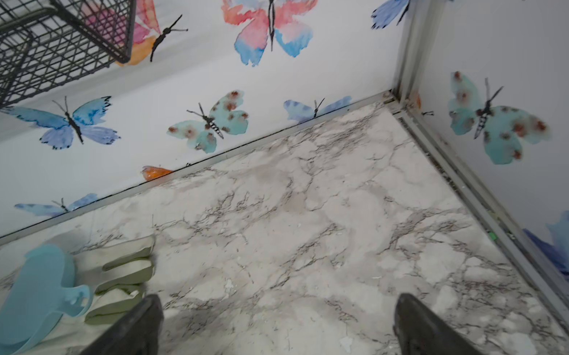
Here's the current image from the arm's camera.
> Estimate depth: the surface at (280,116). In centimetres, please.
46.9
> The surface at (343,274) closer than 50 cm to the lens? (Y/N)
Y
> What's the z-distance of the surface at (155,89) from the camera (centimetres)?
35.9
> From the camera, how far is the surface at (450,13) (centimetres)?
35.5
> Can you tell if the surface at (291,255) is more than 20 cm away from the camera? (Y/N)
Y
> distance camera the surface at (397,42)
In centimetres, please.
42.3
